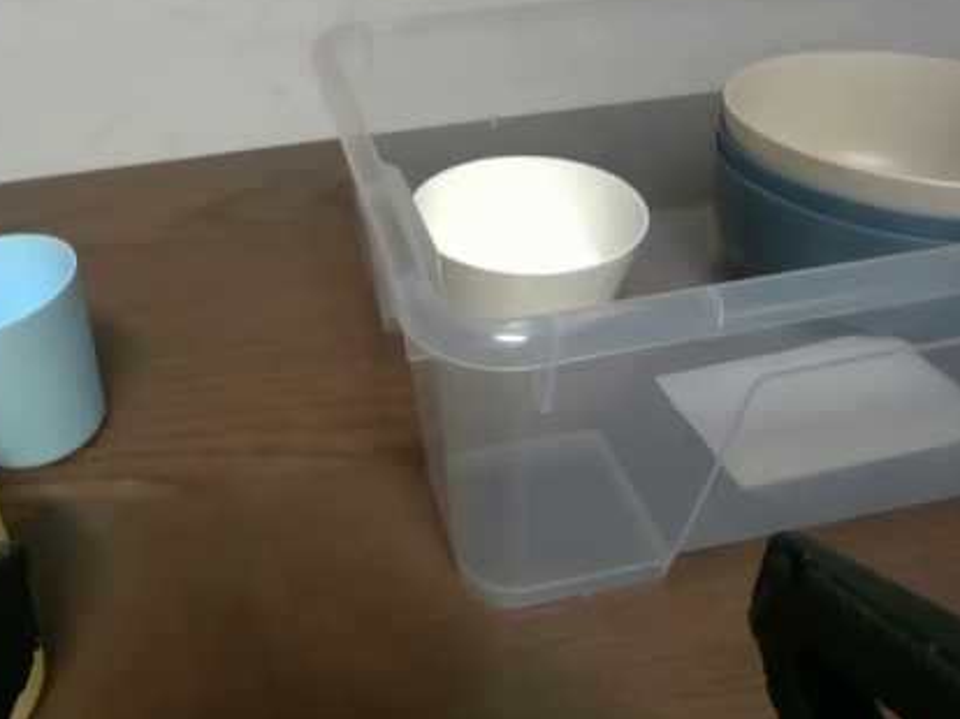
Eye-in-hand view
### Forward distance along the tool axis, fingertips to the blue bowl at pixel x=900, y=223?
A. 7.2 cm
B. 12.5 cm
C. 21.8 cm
C

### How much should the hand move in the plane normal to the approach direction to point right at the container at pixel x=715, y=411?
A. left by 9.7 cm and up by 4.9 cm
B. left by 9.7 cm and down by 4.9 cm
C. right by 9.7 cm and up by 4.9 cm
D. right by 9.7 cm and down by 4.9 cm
D

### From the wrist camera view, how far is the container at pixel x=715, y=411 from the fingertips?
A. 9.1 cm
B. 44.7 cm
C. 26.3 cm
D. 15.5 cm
D

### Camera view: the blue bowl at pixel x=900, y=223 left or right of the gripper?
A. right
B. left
A

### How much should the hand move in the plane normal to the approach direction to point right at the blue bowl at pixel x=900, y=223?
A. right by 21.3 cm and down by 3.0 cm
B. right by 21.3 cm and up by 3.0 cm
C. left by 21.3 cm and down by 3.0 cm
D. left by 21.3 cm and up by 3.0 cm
A

